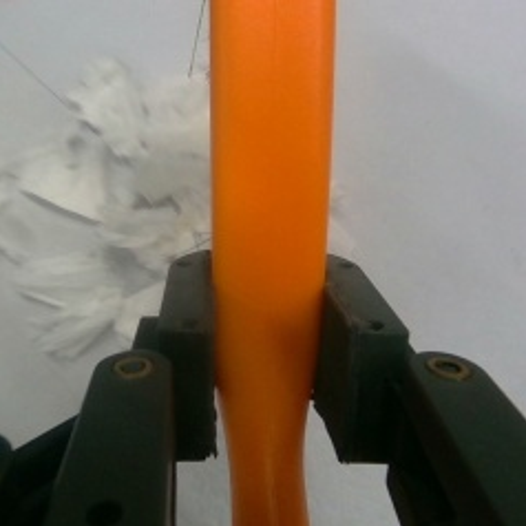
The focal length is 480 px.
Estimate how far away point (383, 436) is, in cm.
7.8
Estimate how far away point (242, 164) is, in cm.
8.3
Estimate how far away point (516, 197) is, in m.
0.21
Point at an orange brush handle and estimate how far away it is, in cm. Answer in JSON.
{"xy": [272, 34], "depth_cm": 7.8}
